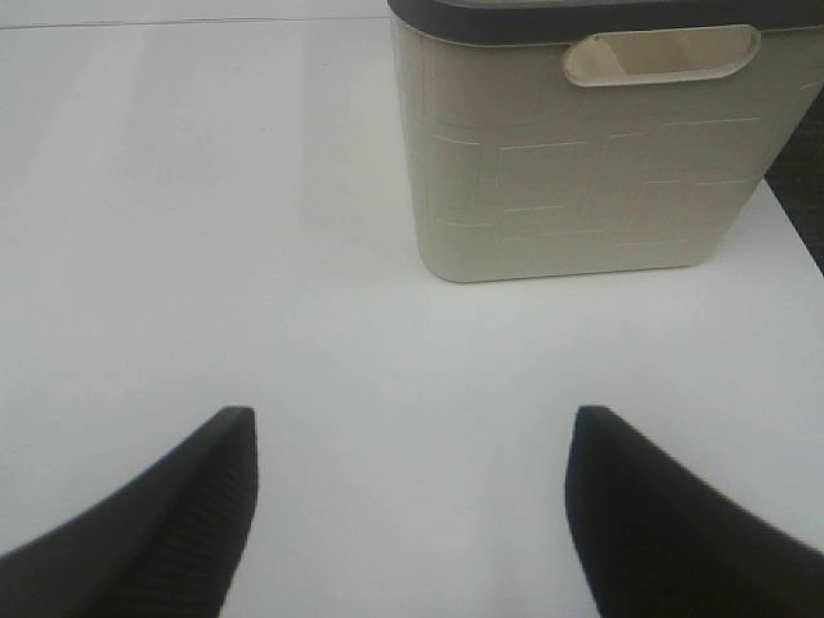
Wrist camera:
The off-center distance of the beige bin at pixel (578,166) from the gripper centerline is 9.8 centimeters to the right.
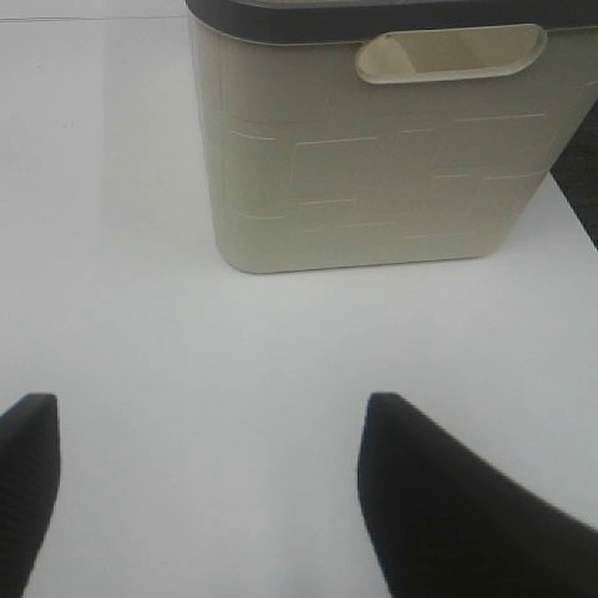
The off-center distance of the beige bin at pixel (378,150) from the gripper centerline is 10.0 centimeters to the right.
